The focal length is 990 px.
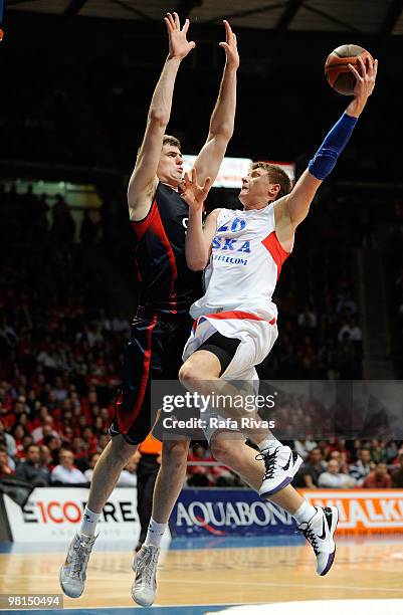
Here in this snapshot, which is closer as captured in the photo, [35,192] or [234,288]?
[234,288]

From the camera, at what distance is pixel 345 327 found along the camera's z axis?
2320cm

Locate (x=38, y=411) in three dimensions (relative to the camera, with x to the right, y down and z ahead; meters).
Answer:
(-2.78, 1.78, 16.86)

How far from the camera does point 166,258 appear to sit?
277 inches

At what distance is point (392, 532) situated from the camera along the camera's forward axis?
1656cm

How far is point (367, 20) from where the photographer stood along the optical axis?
2125cm

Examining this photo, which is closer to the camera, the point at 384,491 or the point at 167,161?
the point at 167,161

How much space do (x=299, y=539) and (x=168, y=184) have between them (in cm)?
961

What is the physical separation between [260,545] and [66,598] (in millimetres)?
6174

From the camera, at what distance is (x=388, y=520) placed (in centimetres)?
1642

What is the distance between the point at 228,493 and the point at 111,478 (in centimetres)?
846

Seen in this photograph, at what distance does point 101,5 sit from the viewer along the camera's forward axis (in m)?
21.0

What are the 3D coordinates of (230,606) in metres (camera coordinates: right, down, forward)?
(0.24, 2.43, 8.01)

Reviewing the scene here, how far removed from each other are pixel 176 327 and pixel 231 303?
21.4 inches

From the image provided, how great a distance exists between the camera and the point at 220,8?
68.2 feet

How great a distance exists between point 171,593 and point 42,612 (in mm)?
1894

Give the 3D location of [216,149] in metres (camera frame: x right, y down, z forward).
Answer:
(0.11, -1.17, 7.27)

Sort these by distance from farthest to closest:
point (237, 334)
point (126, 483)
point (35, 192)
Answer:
1. point (35, 192)
2. point (126, 483)
3. point (237, 334)

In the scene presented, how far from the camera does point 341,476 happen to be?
16.3 metres

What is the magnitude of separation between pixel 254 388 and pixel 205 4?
605 inches

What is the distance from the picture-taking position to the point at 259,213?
6973 millimetres

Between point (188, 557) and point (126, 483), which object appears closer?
point (188, 557)

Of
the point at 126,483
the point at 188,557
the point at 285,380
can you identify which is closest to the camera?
the point at 188,557
